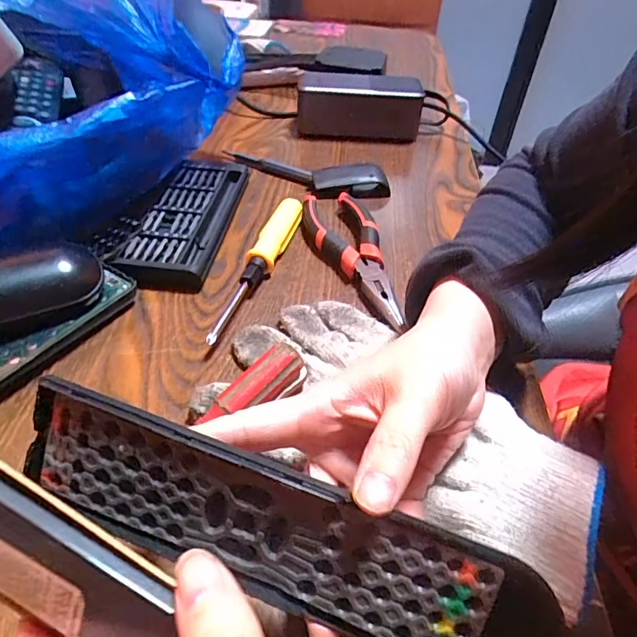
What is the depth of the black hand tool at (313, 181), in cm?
42.9
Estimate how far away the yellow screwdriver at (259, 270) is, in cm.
33.3
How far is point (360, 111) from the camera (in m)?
0.466
